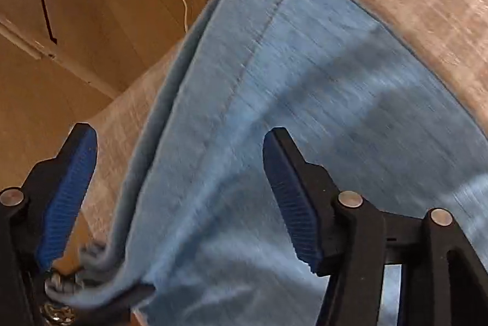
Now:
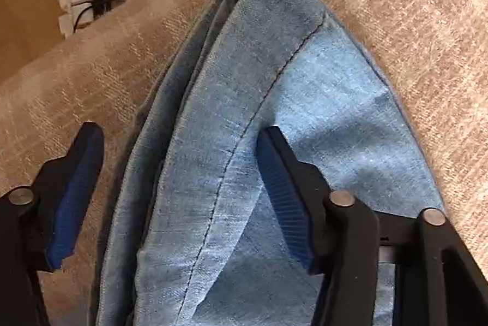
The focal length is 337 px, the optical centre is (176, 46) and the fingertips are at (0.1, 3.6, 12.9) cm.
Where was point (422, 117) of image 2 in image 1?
[432, 46]
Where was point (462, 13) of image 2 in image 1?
out of view
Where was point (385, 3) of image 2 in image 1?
out of view
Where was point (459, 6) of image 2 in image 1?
out of view
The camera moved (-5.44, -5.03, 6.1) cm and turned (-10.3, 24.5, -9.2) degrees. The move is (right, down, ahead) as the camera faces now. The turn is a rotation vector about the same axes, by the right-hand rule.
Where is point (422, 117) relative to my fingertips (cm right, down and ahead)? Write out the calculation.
Same point in image 1: (432, 46)
Lens distortion: significant, but it mostly cancels in the depth
With the camera's turn undone = (432, 46) rotated by (10.3, -24.5, 9.2) degrees = (255, 13)
Parallax in x = 255 - 422 = -167 px
Pixels from centre = 255 - 176 = 79 px
Depth = (focal length × move right - pixels from centre × move ahead) / parallax = (337 × (-5.44) - 79 × 6.1) / (-167) = (-1833.28 - 481.9) / (-167) = -2315.18 / (-167) = 13.9 cm
Right of the camera ≈ 12.9 cm
Down from the camera ≈ 3.7 cm
Offset = (right, down, depth) - fingertips = (12.9, 3.7, 13.9) - (0.1, 3.6, 12.9) = (12.8, 0.1, 1.0) cm
Would closing now pinch that exact spot? no
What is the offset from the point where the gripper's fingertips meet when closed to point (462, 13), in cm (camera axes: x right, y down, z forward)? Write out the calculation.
Same point in image 1: out of view, so can't triangulate
Depth by eye ≈ 14.1 cm
Right of the camera ≈ 16.6 cm
Down from the camera ≈ -1.9 cm
Offset = (right, down, depth) - fingertips = (16.6, -1.9, 14.1) - (0.1, 3.6, 12.9) = (16.5, -5.5, 1.2) cm
Would closing now pinch that exact spot? no
